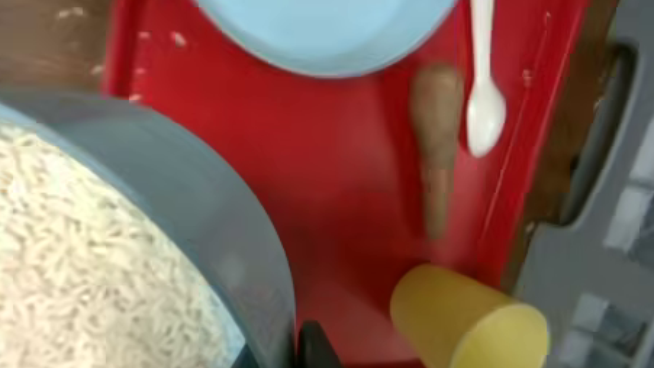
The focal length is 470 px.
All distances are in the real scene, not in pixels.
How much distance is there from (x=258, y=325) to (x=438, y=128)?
0.795 ft

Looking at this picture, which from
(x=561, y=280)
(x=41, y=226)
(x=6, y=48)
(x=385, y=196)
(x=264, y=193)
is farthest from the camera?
(x=561, y=280)

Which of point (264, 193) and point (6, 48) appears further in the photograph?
point (264, 193)

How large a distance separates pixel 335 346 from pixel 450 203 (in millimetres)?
134

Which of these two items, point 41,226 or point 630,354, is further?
point 630,354

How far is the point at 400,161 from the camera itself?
1.065 ft

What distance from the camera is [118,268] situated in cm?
12.9

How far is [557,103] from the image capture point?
0.37 m

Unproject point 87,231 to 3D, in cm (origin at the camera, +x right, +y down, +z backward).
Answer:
(-6.7, 1.3, -12.8)

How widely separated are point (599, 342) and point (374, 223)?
0.603ft

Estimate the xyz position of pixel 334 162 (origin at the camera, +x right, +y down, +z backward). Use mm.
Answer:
(4, -14, -304)

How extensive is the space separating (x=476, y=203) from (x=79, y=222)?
29.7 centimetres

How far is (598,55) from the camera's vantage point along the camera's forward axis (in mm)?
377

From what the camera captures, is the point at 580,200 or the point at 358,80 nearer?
the point at 358,80

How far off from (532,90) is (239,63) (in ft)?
0.72

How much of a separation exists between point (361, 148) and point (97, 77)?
163mm

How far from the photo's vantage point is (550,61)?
347 mm

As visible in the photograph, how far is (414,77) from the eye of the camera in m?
0.30

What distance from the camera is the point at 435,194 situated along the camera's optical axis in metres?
0.32

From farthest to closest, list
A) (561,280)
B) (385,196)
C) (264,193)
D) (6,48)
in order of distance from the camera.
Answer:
(561,280), (385,196), (264,193), (6,48)

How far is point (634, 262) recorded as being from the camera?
13.33 inches

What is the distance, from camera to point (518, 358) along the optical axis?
0.31 meters

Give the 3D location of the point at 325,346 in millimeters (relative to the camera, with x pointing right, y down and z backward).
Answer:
(0, 27, -79)
